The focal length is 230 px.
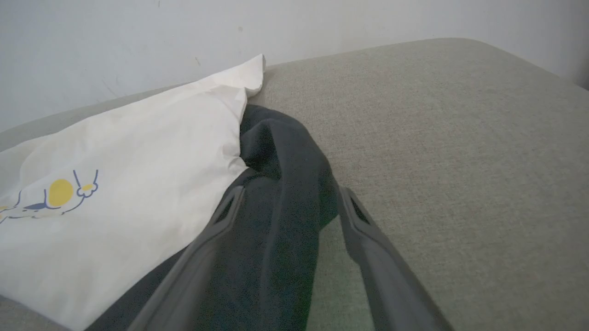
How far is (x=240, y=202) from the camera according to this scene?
0.092 meters

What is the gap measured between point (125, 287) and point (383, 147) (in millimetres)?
196

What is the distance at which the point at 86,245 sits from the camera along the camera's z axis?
0.134 metres

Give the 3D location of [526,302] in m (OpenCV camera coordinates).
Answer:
(0.118, 0.069, 0.107)

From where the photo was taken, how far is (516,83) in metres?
0.235

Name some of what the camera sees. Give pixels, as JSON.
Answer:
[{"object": "dark sleeve", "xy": [276, 156]}]

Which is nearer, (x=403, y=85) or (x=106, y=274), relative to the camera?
(x=106, y=274)

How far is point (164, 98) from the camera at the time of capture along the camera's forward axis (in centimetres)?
26.3

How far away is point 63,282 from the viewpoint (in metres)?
0.120

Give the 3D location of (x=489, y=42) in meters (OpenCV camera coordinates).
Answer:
(0.456, -0.285, 0.504)

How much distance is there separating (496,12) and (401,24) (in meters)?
0.204

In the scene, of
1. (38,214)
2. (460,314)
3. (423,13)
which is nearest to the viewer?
(460,314)

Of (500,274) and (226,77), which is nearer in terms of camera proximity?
(500,274)

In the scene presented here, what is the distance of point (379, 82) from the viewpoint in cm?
26.5

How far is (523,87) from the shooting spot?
22.8cm

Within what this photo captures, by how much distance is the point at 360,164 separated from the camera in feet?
0.581

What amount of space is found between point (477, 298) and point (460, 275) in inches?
0.48
